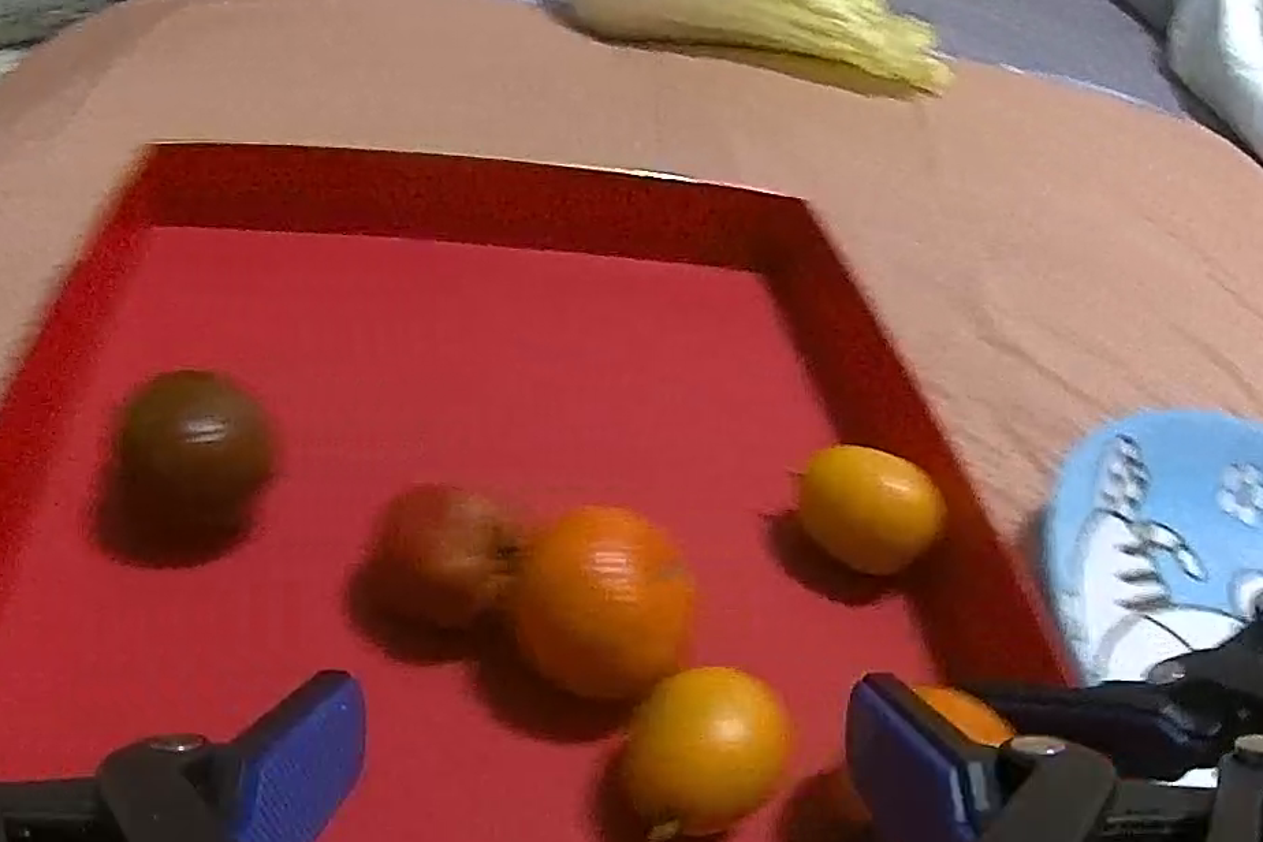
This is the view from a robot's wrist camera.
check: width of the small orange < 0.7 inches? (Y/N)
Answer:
N
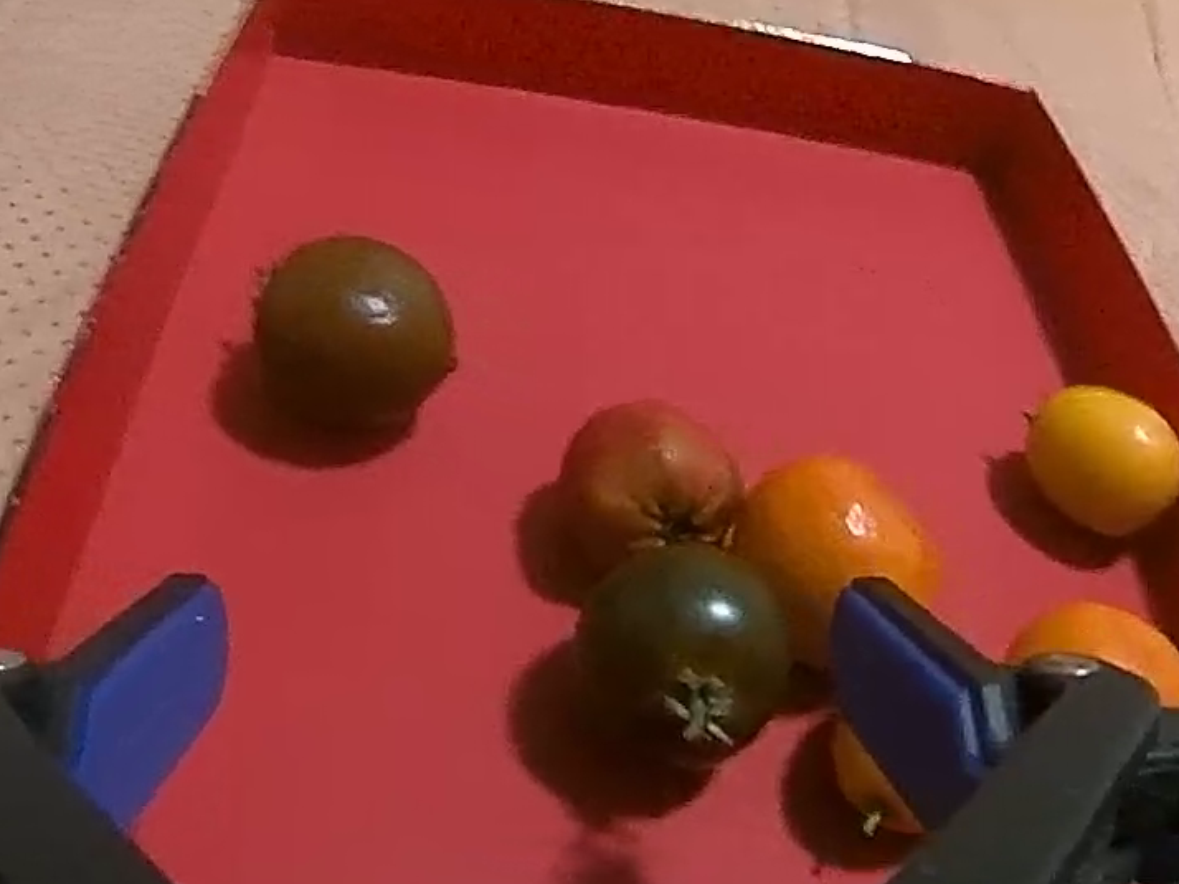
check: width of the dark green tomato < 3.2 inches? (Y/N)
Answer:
Y
